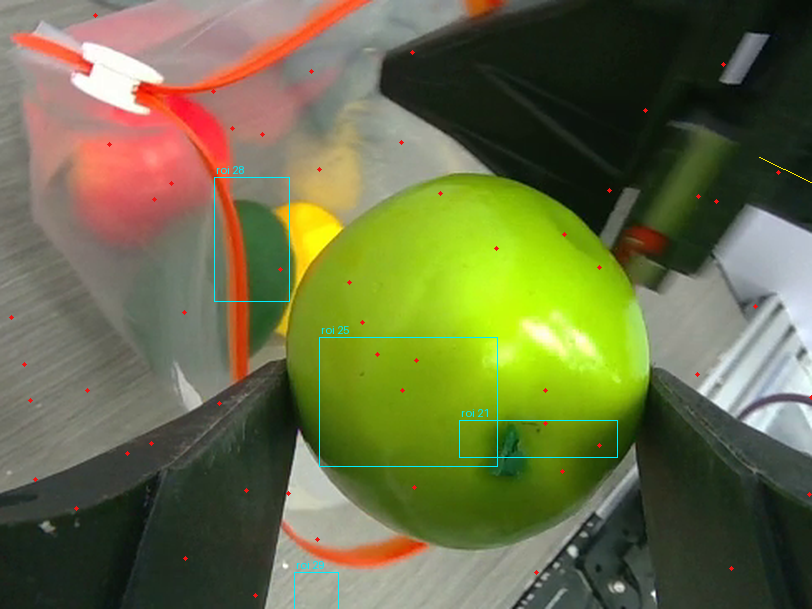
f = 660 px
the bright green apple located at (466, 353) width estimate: 2.8 inches
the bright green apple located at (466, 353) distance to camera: 4.4 inches
